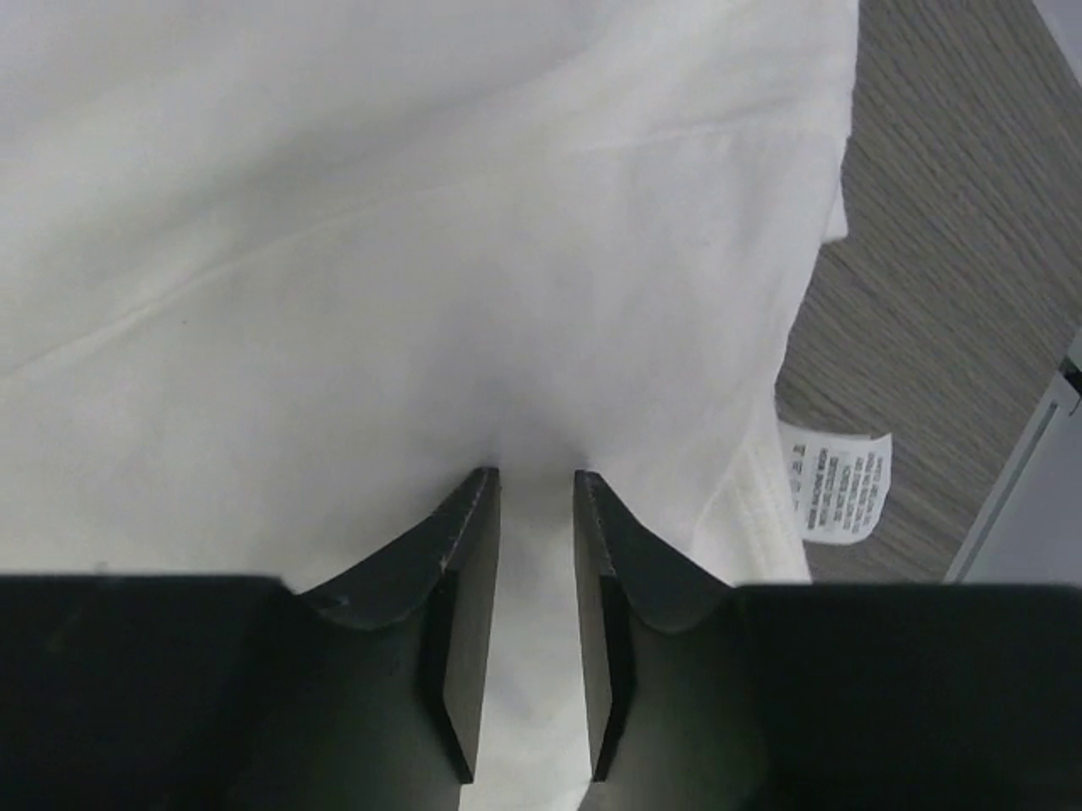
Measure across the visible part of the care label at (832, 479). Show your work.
Physical size ≈ 3.6 cm
Opposite edges: (825, 543), (837, 435)
Size in pixels = √((837 − 825)² + (543 − 435)²) = 109 px
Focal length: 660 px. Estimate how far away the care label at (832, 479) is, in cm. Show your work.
Depth = focal length × physical size ÷ size in pixels = 660 × 3.6 ÷ 109 = 21.8 cm
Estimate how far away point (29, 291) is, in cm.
10.9
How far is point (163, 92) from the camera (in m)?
0.110
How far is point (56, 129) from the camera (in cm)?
10.6
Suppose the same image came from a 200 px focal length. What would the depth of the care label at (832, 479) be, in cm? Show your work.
Depth = focal length × physical size ÷ size in pixels = 200 × 3.6 ÷ 109 = 6.6 cm
